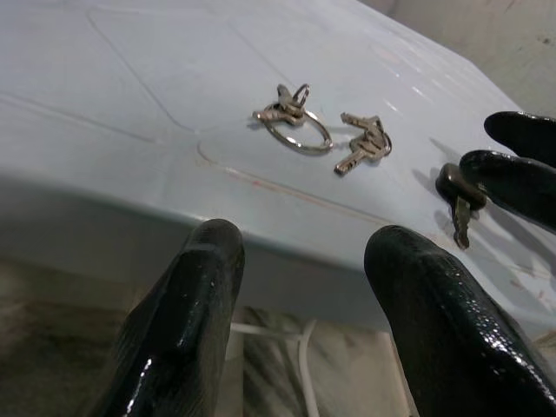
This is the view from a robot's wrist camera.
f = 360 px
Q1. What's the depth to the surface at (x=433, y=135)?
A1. Close to 30 centimetres.

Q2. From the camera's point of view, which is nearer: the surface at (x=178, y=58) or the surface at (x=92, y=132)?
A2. It looks like the surface at (x=92, y=132) is nearer.

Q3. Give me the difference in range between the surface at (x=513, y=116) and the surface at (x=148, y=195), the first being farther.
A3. Looks like 13 centimetres.

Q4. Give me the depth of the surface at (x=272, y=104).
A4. About 20 centimetres from the camera.

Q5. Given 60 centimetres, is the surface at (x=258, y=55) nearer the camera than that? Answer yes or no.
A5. Yes.

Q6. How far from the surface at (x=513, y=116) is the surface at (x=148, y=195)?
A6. Looks like 25 centimetres.

